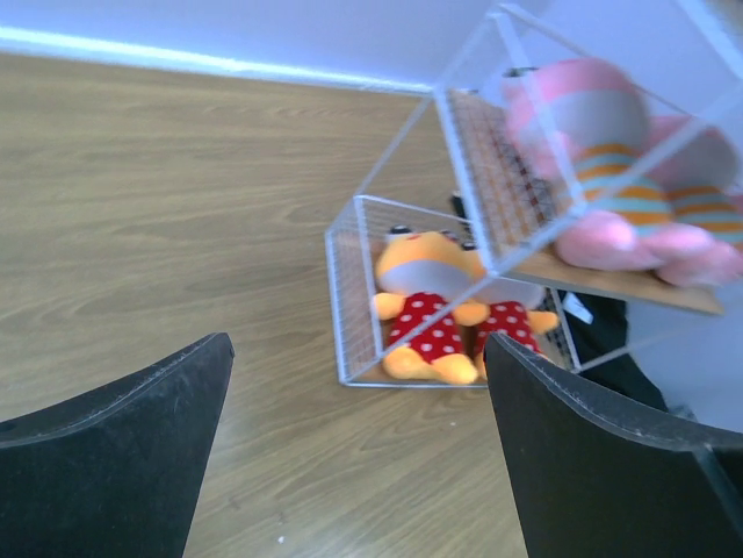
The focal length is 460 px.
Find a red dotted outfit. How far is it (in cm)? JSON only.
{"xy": [509, 319], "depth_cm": 55.3}
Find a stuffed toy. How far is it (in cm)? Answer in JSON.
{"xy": [422, 270], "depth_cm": 50.8}
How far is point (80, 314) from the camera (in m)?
0.39
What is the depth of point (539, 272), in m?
0.32
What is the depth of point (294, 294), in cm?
50.9
